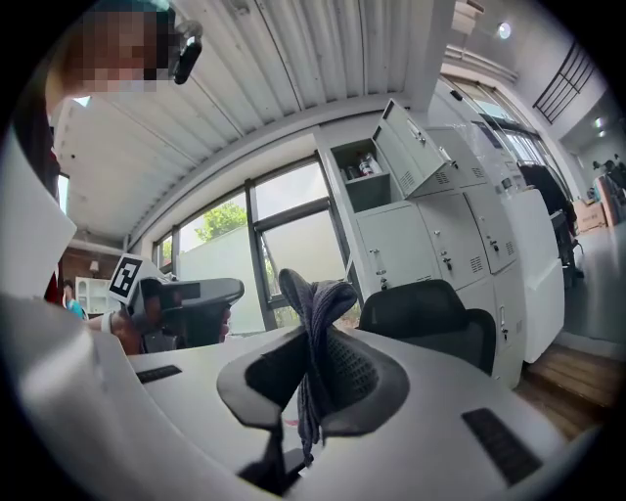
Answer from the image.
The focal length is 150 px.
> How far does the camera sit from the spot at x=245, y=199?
I'd say 180 centimeters.
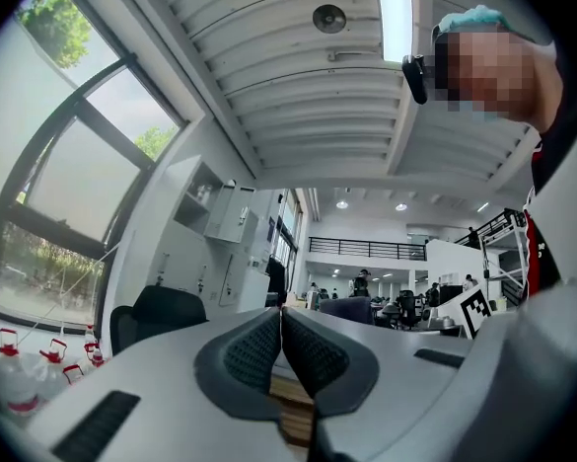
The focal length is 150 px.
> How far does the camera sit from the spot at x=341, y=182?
I'd say 209 centimeters.
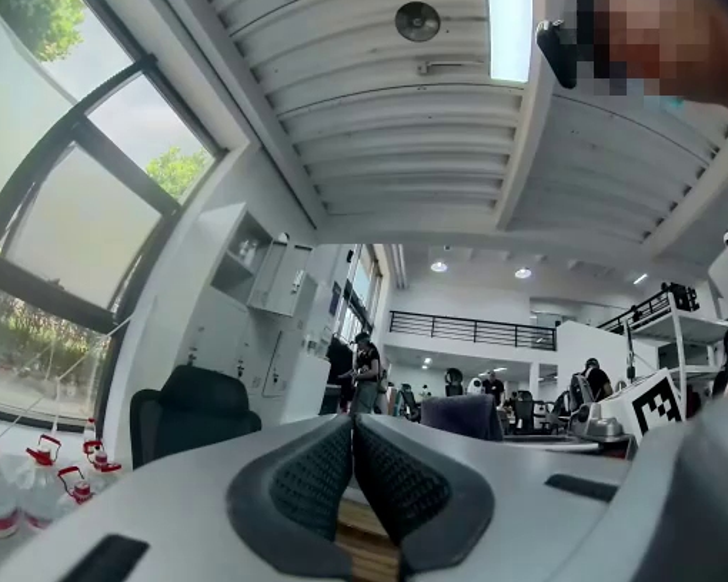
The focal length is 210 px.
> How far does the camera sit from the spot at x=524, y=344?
I'd say 579 centimeters.
